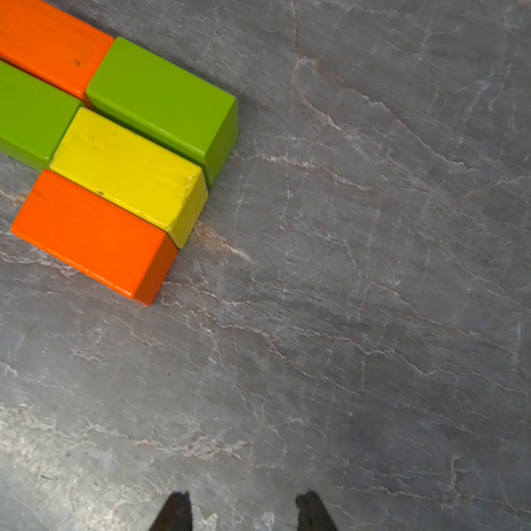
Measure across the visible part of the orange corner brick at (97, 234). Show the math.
Physical size ≈ 2.9 cm
Endpoints: (79, 269), (114, 204)
Apparent size = √((114 - 79)² + (269 - 204)²) = 74 px
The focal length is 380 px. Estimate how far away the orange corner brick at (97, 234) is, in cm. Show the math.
Depth = focal length · physical size / apparent size = 380 · 2.9 / 74 = 14.9 cm
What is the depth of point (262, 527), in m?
0.169
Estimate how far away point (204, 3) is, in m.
0.206
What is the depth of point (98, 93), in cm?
16.5
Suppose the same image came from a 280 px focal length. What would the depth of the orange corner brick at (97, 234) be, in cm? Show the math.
Depth = focal length · physical size / apparent size = 280 · 2.9 / 74 = 11.0 cm
